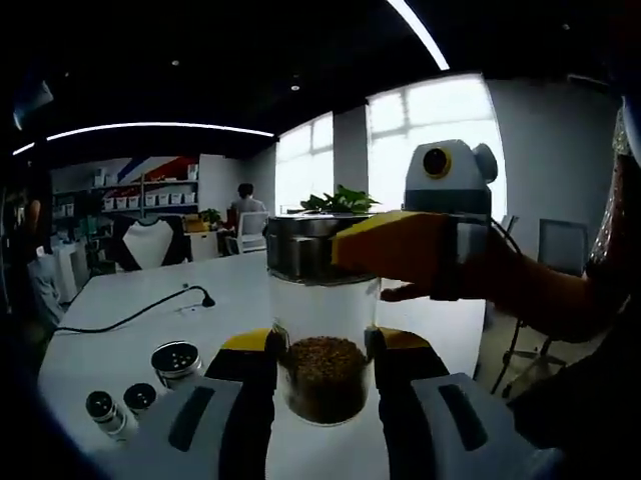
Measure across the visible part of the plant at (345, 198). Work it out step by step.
Actual span: about 30.4 cm
Edge pixels: (310, 197), (374, 200)
Apparent span = sqrt((374 - 310)^2 + (200 - 197)^2) = 64 px
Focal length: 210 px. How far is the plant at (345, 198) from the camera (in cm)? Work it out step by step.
Distance = focal length * actual span / apparent span = 210 * 30.4 / 64 = 99.8 cm
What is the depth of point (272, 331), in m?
0.10
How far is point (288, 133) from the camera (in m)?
3.88
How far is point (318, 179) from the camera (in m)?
3.43
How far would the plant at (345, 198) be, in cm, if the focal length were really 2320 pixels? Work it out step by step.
Distance = focal length * actual span / apparent span = 2320 * 30.4 / 64 = 1102.0 cm
